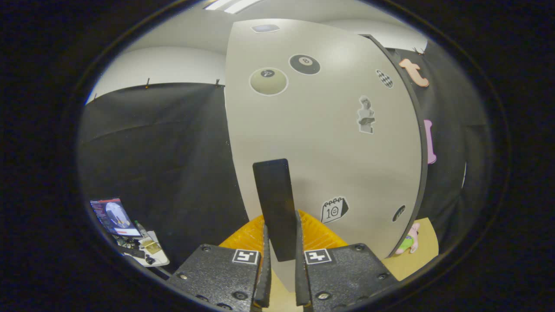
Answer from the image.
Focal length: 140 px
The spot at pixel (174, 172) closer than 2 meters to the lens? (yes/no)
Yes
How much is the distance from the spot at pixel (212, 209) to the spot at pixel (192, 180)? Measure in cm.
29.4 centimeters or so.
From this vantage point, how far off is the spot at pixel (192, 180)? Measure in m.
0.852 meters from the camera.
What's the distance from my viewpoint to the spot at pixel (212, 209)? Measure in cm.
About 90.6 centimeters from the camera.
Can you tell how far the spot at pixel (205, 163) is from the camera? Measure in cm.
92.9 centimeters from the camera.
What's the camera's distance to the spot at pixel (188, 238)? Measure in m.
It's about 0.713 meters away.
